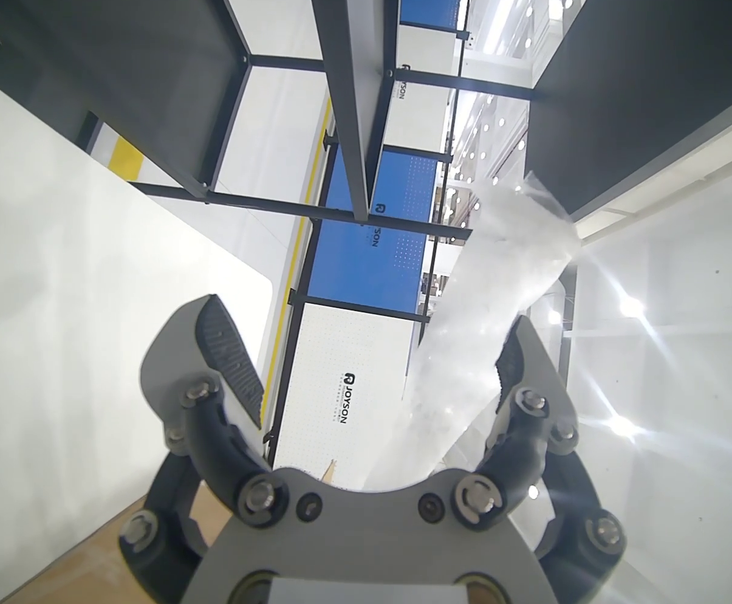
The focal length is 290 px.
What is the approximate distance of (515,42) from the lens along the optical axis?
319.9 centimetres

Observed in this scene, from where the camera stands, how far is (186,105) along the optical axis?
511 millimetres

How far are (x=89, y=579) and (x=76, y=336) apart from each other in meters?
0.172

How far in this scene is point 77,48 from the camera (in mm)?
313

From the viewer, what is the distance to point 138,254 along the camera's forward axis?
24.0cm

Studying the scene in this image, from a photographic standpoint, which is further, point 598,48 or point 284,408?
point 284,408

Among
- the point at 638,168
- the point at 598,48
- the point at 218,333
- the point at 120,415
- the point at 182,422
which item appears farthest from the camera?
the point at 598,48

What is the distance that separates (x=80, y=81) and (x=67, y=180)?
29.7 cm

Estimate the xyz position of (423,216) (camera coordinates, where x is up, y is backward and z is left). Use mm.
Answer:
(732, -2479, -491)

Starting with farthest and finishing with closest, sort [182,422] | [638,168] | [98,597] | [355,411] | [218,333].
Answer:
[355,411], [638,168], [98,597], [218,333], [182,422]

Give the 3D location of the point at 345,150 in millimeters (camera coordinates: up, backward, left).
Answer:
(194, -368, 26)

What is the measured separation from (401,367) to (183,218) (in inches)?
72.67

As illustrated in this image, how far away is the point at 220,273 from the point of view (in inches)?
14.40

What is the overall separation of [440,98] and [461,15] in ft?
2.740

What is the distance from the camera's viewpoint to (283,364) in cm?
243.3

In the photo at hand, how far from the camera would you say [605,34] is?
14.12 inches

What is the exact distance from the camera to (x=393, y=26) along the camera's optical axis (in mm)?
501

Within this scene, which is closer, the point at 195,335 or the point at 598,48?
the point at 195,335

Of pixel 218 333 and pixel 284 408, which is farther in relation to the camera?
pixel 284 408

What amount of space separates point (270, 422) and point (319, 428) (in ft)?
1.377

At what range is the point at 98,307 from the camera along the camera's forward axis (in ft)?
0.698

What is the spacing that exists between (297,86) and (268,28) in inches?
18.59

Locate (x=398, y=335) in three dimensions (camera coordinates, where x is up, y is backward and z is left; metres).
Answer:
(-0.281, -2.427, -0.273)
